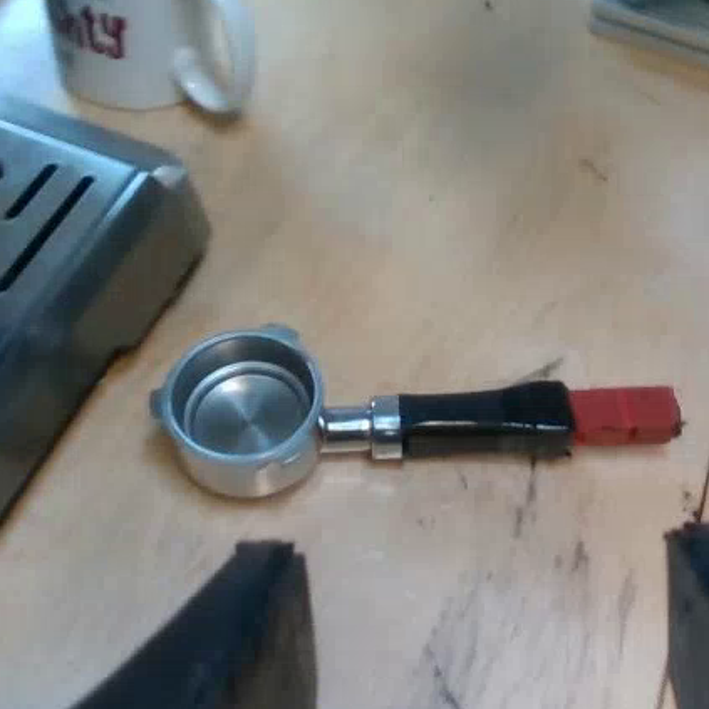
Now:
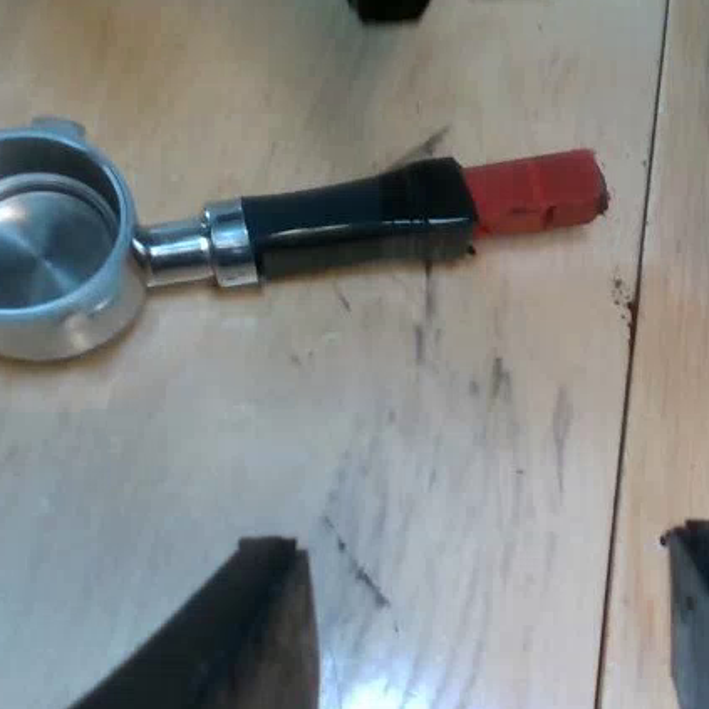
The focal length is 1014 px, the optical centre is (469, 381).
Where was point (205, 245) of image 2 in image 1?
[367, 426]
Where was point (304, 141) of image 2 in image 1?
[450, 358]
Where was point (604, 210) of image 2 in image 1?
[677, 434]
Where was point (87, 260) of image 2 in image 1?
[283, 427]
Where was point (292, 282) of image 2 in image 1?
[427, 461]
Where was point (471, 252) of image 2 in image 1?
[568, 455]
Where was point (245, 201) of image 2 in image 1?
[401, 397]
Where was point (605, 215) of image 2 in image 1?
[680, 439]
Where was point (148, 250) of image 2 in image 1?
[326, 425]
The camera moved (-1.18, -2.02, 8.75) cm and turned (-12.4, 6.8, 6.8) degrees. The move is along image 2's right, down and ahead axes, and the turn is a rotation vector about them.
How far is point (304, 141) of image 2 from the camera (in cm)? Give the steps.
In image 1: (450, 358)
Lens distortion: small
Corrected for the turn = (450, 358) rotated by (12.4, -6.8, -6.8) degrees = (310, 143)
Disparity in x = 310 - 304 = 6 px, too small to triangulate
Depth by eye ≈ 35.5 cm
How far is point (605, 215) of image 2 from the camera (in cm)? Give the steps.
In image 1: (680, 439)
Lens distortion: small
Corrected for the turn = (680, 439) rotated by (12.4, -6.8, -6.8) degrees = (551, 201)
Disparity in x = 551 - 605 = -54 px
Pixels from centre = 551 - 469 = 82 px
Depth = (focal length × move right - pixels from centre × move ahead) / disparity = (1014 × (-1.18) - 82 × 8.75) / (-54) = (-1196.52 - 717.5) / (-54) = -1914.02 / (-54) = 35.4 cm
